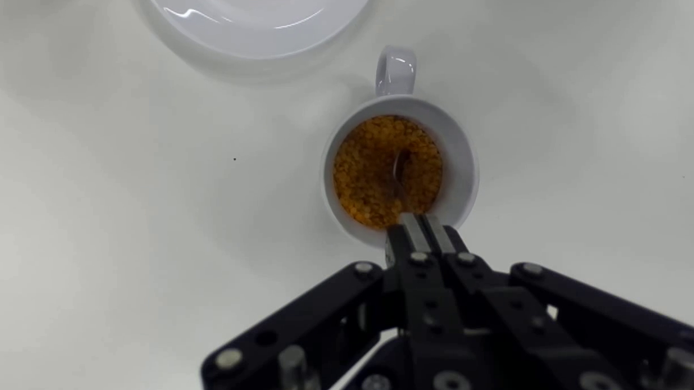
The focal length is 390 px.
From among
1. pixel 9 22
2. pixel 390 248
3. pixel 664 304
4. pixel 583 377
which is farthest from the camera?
pixel 664 304

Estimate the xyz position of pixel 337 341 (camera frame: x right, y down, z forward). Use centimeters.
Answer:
(-0.3, 3.9, 10.4)

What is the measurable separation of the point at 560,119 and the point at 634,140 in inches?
2.46

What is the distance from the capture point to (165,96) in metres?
0.299

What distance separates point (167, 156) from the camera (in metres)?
0.304

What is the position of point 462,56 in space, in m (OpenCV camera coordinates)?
(0.090, -0.108, 0.303)

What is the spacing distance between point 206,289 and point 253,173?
0.102 m

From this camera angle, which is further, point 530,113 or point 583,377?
point 530,113

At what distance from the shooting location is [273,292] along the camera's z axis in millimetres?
317

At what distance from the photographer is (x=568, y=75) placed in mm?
307

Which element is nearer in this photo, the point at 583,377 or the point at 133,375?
the point at 583,377

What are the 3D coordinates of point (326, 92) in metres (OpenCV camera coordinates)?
(-0.016, -0.080, 0.303)

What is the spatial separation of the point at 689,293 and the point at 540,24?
0.254 m

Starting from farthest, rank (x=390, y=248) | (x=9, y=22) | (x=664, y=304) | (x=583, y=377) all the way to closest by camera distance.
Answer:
1. (x=664, y=304)
2. (x=9, y=22)
3. (x=390, y=248)
4. (x=583, y=377)

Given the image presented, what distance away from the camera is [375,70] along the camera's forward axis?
11.92 inches

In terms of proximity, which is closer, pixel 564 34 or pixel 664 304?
pixel 564 34

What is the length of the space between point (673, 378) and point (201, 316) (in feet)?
1.001

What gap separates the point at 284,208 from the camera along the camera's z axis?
1.019 ft

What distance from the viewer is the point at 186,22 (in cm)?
28.4

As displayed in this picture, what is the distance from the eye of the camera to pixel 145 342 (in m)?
0.318

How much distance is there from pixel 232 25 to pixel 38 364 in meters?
0.317

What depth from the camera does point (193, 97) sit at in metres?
0.300

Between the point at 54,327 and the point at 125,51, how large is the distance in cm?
23.0
